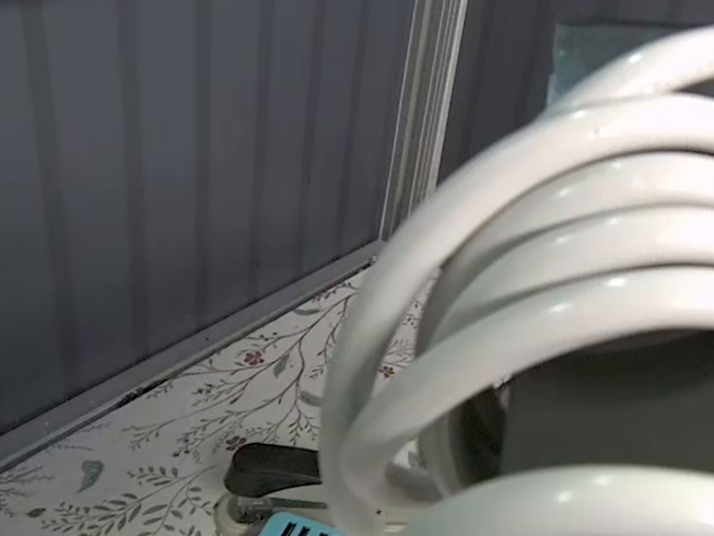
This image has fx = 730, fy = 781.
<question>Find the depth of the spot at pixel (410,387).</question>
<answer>3.3 in from the camera.</answer>
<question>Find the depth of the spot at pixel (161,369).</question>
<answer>26.6 in from the camera.</answer>
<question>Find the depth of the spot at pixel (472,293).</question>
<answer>3.4 in from the camera.</answer>
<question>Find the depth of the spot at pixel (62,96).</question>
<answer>21.7 in from the camera.</answer>
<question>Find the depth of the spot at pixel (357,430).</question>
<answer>3.6 in from the camera.</answer>
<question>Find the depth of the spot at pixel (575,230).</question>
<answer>3.2 in from the camera.</answer>
